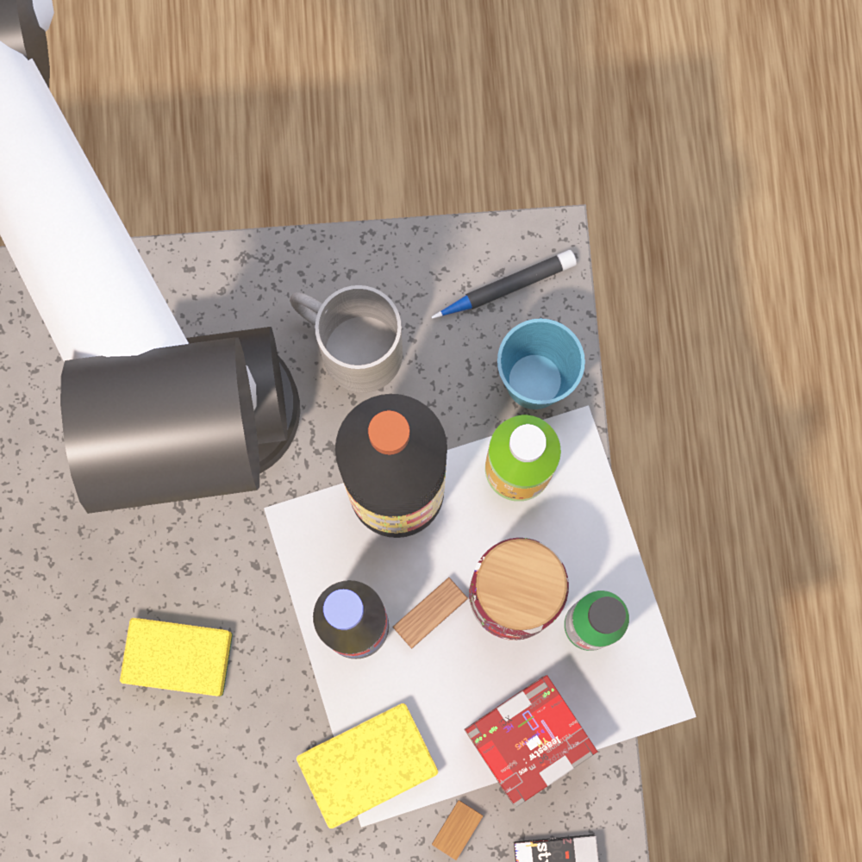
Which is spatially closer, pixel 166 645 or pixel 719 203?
pixel 166 645

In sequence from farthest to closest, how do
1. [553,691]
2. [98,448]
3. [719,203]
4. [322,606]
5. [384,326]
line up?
[719,203]
[384,326]
[553,691]
[322,606]
[98,448]

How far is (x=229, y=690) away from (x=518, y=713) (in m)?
0.27

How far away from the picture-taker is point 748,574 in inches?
81.59

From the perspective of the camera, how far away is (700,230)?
2155mm

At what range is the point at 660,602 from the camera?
6.776 ft

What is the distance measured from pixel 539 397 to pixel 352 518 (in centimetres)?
20.7

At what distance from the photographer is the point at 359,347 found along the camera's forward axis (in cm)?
149.2

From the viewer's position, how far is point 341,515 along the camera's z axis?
146.6 cm

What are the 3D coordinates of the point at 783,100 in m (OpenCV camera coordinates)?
(0.485, -0.456, 2.189)

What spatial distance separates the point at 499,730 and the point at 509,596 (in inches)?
4.94

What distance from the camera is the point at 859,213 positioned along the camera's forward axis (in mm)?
2160

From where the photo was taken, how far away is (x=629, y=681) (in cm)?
144.0

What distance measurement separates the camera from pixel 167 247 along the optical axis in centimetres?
151.3

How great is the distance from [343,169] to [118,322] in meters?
1.18

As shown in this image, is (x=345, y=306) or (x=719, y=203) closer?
(x=345, y=306)

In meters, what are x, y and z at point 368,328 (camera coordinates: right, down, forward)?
(-0.059, -0.096, 1.495)

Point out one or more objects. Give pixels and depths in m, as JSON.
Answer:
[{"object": "marker", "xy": [511, 283], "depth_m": 1.491}, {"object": "block", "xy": [430, 613], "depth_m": 1.433}]
